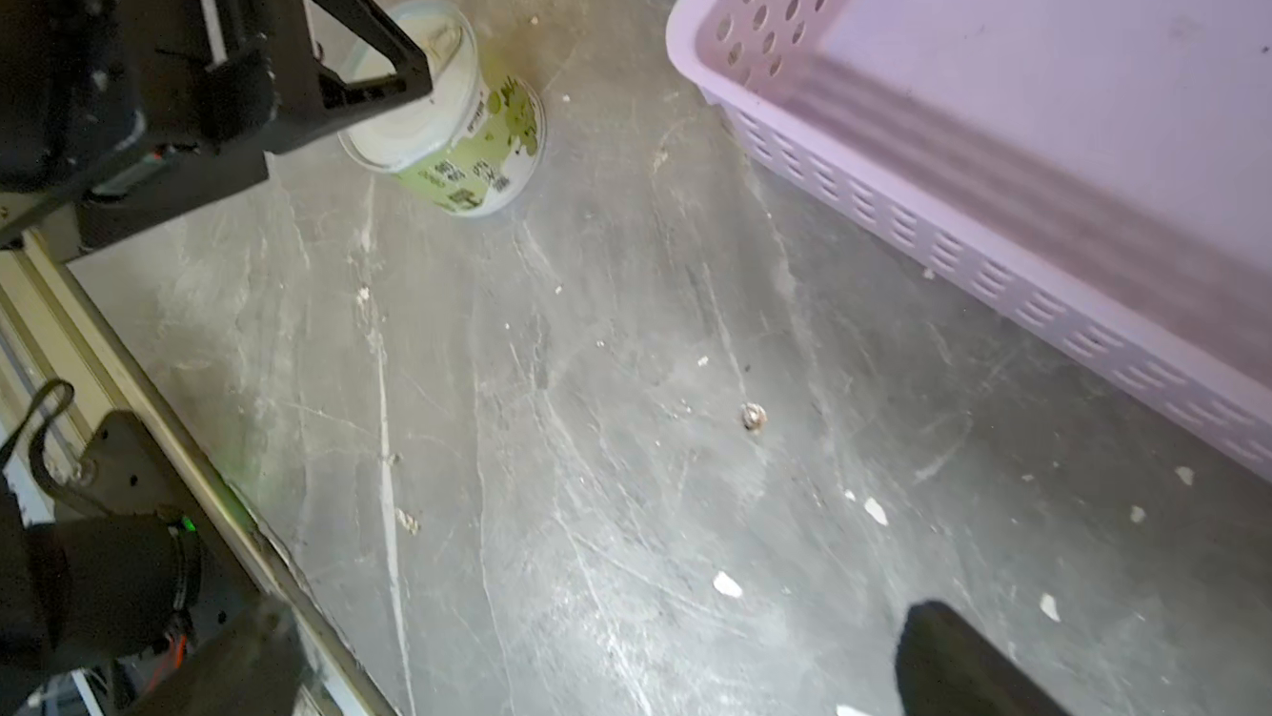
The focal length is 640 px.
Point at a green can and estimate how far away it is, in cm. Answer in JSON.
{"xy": [461, 142], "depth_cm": 26.7}
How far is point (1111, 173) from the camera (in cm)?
22.4
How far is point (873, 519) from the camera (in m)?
0.23
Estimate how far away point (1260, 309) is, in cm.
20.2
